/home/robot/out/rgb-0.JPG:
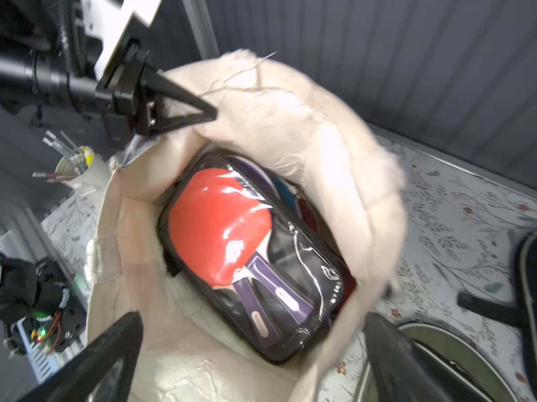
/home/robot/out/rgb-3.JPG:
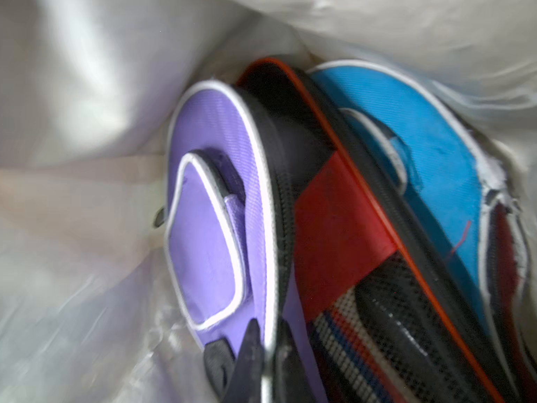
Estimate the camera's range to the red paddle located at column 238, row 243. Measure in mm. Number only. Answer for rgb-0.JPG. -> 324
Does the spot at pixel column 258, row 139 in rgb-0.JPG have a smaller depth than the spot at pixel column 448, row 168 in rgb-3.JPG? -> nope
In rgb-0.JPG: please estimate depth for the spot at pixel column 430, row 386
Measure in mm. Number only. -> 67
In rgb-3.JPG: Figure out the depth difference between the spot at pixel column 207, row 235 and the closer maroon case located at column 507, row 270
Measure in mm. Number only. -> 43
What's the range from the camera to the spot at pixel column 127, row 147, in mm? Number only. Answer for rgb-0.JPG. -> 244
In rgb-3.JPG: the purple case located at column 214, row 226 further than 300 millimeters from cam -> nope
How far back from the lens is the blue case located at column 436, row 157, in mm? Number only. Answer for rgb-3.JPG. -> 105
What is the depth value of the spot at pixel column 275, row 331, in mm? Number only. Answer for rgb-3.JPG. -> 78
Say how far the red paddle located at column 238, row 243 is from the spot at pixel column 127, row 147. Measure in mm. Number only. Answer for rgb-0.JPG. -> 181
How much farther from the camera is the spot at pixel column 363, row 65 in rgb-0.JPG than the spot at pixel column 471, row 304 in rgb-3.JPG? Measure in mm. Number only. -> 409
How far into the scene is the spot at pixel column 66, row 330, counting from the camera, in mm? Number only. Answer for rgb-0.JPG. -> 428
